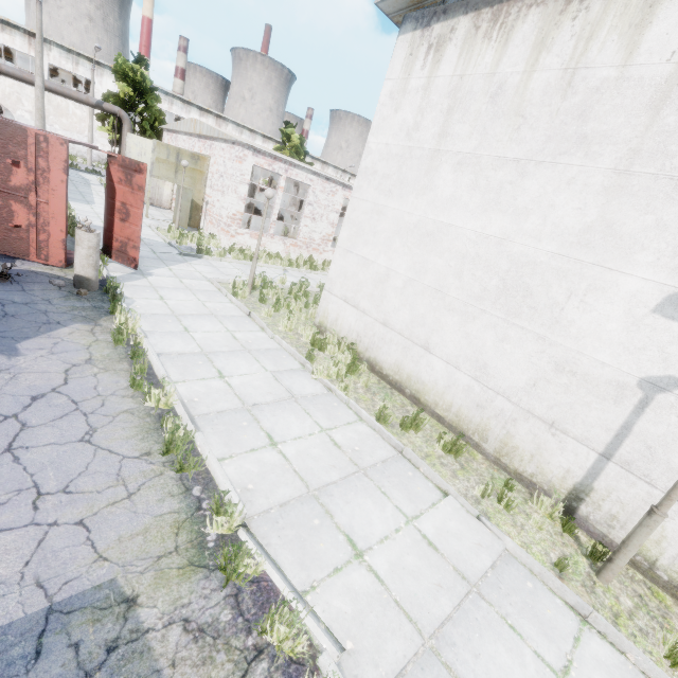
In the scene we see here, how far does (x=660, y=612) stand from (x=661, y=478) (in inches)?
67.7

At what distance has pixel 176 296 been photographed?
378 inches

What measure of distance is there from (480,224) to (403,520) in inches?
217

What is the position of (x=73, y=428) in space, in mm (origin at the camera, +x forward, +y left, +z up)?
(4402, 3446, -1162)

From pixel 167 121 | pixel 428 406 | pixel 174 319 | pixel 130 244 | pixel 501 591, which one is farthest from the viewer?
pixel 167 121

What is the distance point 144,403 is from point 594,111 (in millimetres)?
8320

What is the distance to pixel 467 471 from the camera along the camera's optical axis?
6.11 metres

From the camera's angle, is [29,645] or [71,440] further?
[71,440]

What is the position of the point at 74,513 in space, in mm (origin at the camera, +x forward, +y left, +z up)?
(3453, 2692, -1775)

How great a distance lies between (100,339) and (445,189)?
7552 mm

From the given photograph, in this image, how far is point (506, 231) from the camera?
631 cm

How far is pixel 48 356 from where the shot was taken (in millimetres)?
5559

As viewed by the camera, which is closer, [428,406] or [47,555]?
[47,555]

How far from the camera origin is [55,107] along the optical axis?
3472 centimetres

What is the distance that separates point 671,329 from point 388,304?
5.04 metres

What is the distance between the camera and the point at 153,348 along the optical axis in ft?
21.3

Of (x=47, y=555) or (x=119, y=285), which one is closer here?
(x=47, y=555)

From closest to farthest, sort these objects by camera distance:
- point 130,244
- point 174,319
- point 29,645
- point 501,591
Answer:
point 29,645, point 501,591, point 174,319, point 130,244

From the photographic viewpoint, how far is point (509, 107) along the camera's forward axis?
6227mm

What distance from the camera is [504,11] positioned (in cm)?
624

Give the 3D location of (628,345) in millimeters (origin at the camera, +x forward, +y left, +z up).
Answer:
(5094, -4354, -103)

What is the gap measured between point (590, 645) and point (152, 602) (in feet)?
15.4

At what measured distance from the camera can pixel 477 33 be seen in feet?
21.7
